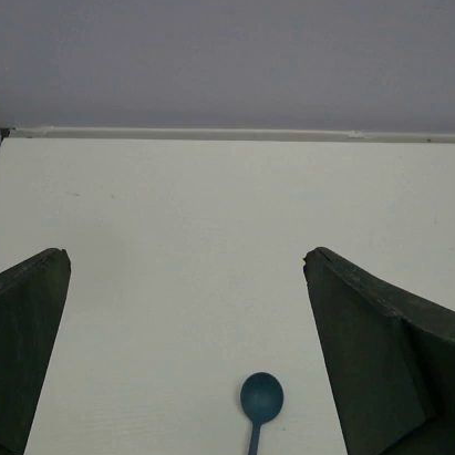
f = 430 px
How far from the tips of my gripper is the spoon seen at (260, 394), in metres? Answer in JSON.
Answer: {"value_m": 0.322}
